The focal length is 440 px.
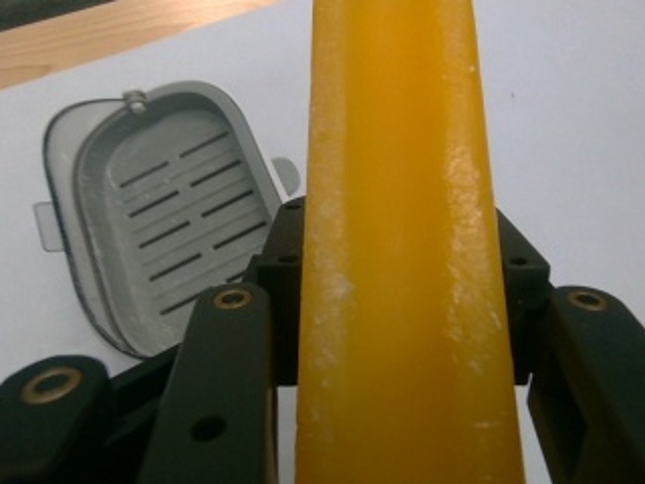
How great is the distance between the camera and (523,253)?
0.274 feet

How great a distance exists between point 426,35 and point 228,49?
219 millimetres

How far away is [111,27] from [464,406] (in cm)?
32.6

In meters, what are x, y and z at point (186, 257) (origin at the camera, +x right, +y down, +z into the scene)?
(-0.059, 0.007, 0.195)

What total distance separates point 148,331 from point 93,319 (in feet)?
0.070

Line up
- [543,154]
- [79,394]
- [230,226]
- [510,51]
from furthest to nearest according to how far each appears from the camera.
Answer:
[510,51] > [543,154] > [230,226] > [79,394]

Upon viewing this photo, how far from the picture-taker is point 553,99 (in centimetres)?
27.1

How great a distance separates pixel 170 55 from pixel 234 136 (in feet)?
0.362

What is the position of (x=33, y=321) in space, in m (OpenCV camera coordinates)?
(-0.135, 0.037, 0.215)

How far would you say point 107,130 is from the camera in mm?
208

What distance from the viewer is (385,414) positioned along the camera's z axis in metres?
0.067

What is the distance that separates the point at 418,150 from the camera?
3.08 inches

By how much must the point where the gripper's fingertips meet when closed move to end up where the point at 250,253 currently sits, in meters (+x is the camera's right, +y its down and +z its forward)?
(-0.049, 0.003, 0.080)

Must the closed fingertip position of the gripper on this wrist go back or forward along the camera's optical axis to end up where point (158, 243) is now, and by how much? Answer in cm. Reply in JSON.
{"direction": "forward", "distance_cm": 8.9}

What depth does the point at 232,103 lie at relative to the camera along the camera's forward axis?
20.0cm

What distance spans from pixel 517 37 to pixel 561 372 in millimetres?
285

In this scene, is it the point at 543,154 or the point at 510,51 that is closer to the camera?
the point at 543,154

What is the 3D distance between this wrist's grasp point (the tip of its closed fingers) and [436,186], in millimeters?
36

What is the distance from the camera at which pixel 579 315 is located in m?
0.071

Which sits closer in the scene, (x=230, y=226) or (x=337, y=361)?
(x=337, y=361)

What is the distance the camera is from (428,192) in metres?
0.076

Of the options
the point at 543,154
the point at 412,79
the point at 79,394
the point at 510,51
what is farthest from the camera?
the point at 510,51

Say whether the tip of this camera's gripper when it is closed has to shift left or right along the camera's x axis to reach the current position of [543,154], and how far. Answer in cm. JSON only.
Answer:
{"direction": "right", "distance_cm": 11.6}

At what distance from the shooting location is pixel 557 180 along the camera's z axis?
251 millimetres

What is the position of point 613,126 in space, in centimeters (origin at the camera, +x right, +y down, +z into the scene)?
(18.7, -7.5, 26.6)

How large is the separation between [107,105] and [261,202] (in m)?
0.082

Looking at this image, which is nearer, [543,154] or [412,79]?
[412,79]
